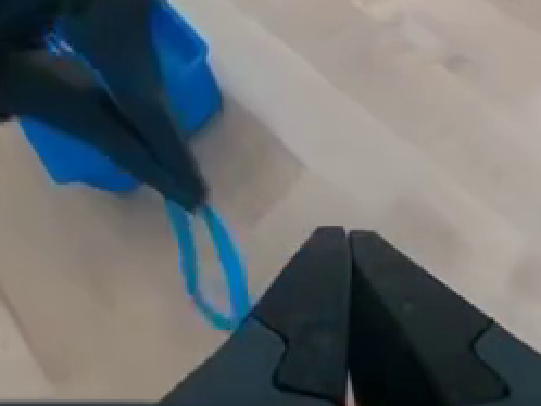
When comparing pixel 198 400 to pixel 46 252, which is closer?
pixel 198 400

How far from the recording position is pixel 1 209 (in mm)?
480

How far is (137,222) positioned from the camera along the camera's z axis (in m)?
0.43

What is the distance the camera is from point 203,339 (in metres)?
0.39

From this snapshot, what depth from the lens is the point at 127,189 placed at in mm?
440

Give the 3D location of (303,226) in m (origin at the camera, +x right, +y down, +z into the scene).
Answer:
(0.018, 0.012, 0.388)

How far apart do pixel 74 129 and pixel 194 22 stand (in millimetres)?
268

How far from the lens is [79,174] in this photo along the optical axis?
393 mm

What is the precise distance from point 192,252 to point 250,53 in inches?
5.32

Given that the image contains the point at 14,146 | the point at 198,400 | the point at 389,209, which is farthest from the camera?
the point at 14,146

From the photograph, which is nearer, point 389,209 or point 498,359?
point 498,359

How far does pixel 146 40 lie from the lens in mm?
223

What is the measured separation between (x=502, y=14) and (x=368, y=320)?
0.35 m

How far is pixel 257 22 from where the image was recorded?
1.501ft

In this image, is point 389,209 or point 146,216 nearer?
point 389,209

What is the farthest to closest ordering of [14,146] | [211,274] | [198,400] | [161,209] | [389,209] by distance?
[14,146] > [161,209] > [211,274] > [389,209] > [198,400]

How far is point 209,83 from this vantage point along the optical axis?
1.325ft

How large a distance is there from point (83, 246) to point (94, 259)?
0.045 ft

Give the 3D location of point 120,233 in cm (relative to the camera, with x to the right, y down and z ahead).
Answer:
(-9.1, 1.8, 43.4)

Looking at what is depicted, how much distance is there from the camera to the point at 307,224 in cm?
38.8

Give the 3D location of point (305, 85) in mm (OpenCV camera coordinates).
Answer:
(21, -72, 424)

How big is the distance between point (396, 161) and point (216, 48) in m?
0.15
